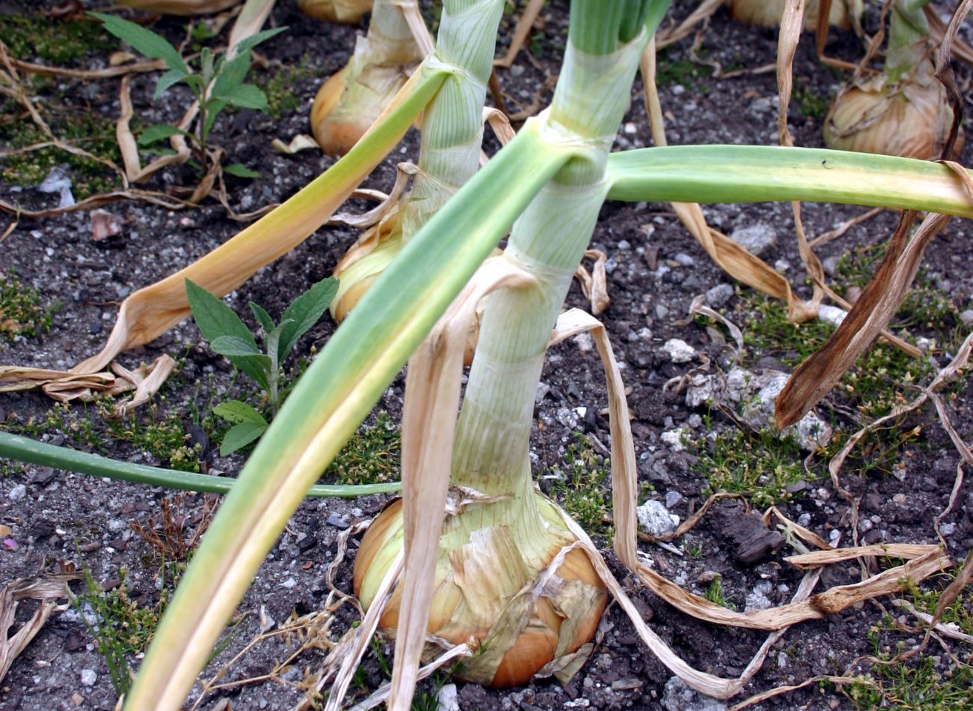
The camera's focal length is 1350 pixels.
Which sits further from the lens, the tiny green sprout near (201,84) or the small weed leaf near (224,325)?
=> the tiny green sprout
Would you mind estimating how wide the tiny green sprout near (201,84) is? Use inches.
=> ~3.5 in
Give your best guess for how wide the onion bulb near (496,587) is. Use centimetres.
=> ~9.1 cm
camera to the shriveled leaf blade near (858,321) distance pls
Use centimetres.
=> ~49.5 cm
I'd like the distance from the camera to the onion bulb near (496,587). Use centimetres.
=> ~48.8 cm
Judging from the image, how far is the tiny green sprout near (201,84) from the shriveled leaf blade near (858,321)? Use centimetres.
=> ~34.3 cm
